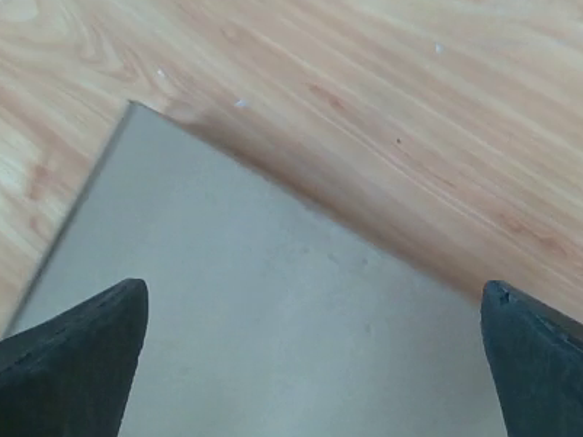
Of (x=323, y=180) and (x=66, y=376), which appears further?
(x=323, y=180)

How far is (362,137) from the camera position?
0.33 meters

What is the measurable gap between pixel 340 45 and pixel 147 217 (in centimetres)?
15.4

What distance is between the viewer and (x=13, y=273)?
16.13 inches

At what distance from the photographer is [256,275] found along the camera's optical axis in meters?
0.28

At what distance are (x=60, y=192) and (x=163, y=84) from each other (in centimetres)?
10.6

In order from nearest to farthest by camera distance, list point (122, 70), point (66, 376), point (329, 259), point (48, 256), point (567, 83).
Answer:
point (66, 376) < point (329, 259) < point (567, 83) < point (48, 256) < point (122, 70)

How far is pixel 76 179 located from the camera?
399 mm

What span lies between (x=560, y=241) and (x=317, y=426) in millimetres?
157

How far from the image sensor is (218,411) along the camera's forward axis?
280 millimetres

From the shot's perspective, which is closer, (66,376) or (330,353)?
(66,376)

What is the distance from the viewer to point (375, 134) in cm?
32.9

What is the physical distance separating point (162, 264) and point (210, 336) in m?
0.05

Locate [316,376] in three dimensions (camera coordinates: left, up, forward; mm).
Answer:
(-12, -75, 265)

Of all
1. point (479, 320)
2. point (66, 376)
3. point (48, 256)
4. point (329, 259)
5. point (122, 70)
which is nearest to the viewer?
point (66, 376)

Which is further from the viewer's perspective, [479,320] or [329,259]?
[329,259]

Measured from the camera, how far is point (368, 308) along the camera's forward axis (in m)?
0.26

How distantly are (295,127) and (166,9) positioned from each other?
0.426 ft

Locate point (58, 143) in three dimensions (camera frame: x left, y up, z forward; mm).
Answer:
(165, 54, 407)

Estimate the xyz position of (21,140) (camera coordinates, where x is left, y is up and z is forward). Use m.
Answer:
(0.197, 0.057, 0.420)

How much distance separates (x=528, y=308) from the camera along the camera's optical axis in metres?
0.12

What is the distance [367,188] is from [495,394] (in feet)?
0.45

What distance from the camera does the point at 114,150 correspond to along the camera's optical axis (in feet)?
1.04
